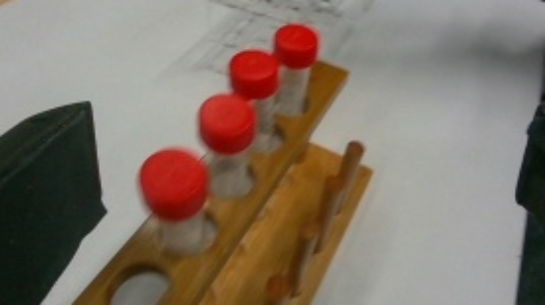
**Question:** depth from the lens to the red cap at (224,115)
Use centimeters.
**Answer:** 15.1 centimeters

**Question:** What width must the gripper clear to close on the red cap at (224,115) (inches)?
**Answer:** 0.8 inches

